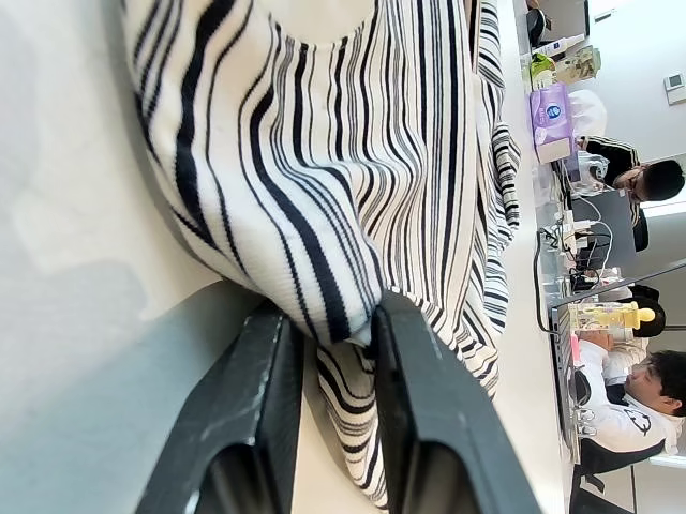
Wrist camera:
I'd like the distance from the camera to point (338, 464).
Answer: 11.5 cm or so.
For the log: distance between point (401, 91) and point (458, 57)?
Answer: About 6.6 cm, straight-line.
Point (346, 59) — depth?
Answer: Depth: 11.9 cm.
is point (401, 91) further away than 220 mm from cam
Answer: no
